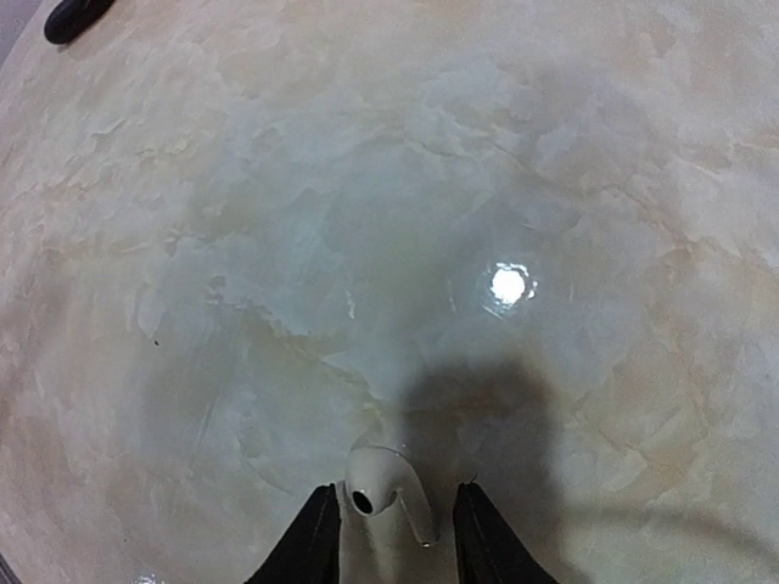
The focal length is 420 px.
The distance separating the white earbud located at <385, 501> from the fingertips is 0.3 centimetres.
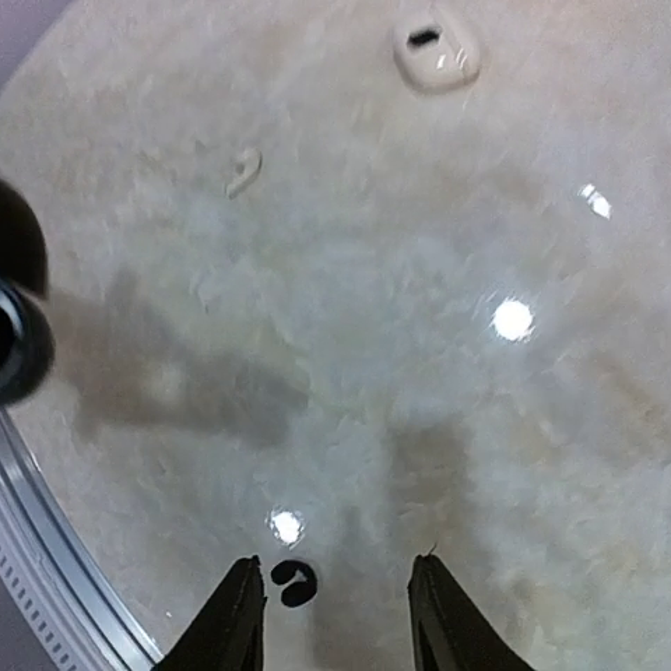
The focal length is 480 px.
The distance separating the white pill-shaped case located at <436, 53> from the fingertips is 25.3 centimetres.
